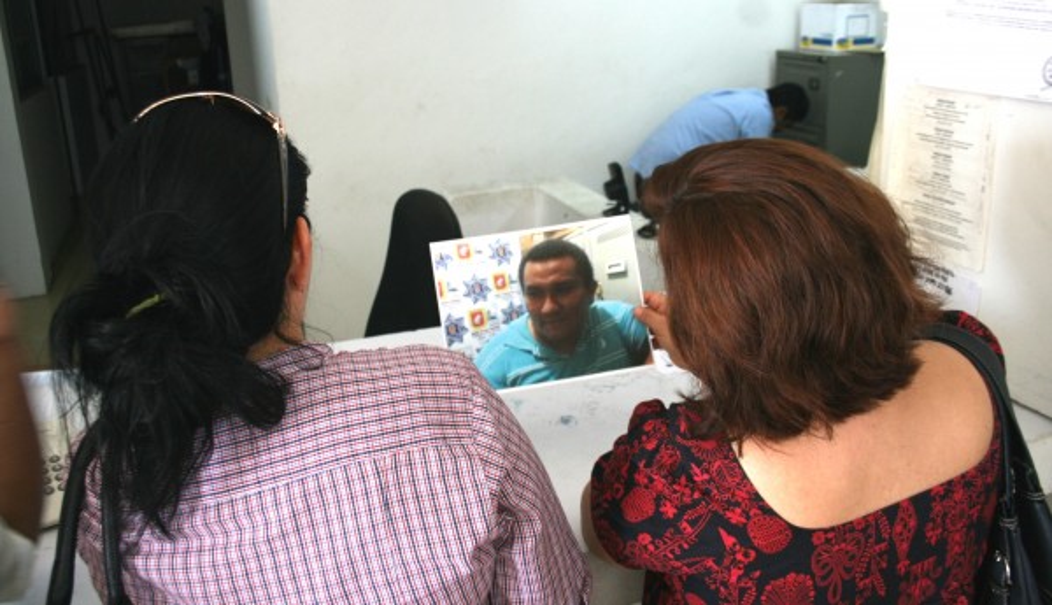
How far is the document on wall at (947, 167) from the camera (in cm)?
151.4
